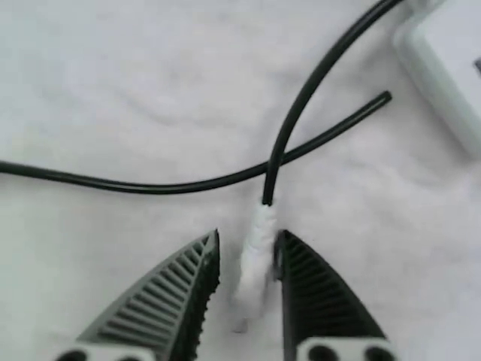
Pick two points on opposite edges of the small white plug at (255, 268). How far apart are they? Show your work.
True size ≈ 1.1 cm
Edge pixels: (240, 265), (270, 271)
Size in pixels = √((270 - 240)² + (271 - 265)²) = 31 px
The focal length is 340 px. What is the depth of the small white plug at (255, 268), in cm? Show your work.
Distance = focal length × true size / size in pixels = 340 × 1.1 / 31 = 12.1 cm
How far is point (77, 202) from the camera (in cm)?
12.9
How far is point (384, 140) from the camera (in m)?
0.11
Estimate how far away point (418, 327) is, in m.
0.13
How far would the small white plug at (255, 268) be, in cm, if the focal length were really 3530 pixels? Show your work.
Distance = focal length × true size / size in pixels = 3530 × 1.1 / 31 = 125.3 cm
